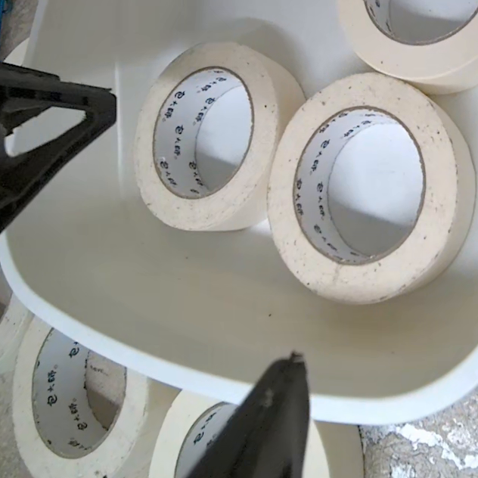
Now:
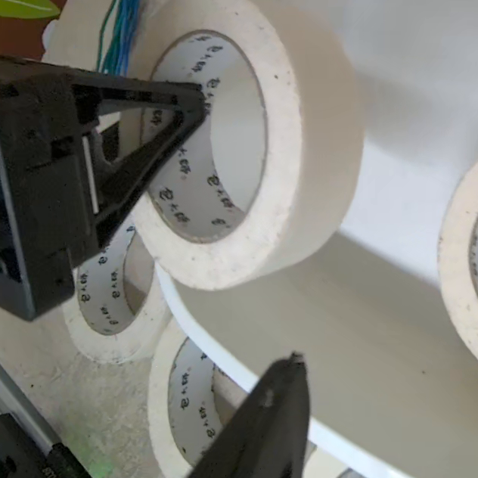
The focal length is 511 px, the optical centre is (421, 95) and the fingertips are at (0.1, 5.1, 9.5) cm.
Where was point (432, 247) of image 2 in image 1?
[262, 198]
